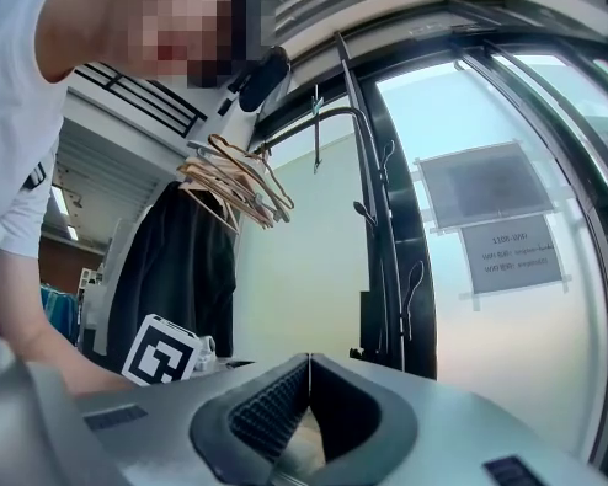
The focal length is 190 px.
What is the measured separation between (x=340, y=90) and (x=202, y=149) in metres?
1.212

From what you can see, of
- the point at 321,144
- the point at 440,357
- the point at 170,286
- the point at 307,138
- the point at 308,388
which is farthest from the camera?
the point at 307,138

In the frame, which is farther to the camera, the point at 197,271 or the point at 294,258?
the point at 294,258

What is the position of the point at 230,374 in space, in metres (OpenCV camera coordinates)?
(-0.035, 0.061, 0.073)

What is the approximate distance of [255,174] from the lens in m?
0.637

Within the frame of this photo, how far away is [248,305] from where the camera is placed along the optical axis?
2.893ft

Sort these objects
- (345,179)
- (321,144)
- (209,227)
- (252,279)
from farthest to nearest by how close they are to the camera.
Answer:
1. (321,144)
2. (252,279)
3. (345,179)
4. (209,227)

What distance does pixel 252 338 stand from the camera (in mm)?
788

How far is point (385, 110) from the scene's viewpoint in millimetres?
807

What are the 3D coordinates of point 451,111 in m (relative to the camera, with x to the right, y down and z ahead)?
(0.637, -0.601, 0.598)

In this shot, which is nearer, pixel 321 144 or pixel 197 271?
pixel 197 271

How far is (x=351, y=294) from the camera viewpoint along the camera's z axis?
0.610m

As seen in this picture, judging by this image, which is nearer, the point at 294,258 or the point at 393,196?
the point at 393,196

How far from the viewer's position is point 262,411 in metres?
0.060

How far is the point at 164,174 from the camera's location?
70.09 inches

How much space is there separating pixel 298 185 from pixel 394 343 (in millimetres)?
913

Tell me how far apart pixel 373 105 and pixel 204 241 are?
109.5 centimetres

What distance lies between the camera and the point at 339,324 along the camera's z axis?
59.5 centimetres

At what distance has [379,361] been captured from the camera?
0.221m

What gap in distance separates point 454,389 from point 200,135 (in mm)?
2645

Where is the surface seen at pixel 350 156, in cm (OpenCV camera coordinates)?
(22.1, -42.5, 85.6)

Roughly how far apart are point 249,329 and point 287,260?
0.383m

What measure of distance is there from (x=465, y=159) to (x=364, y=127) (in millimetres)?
435
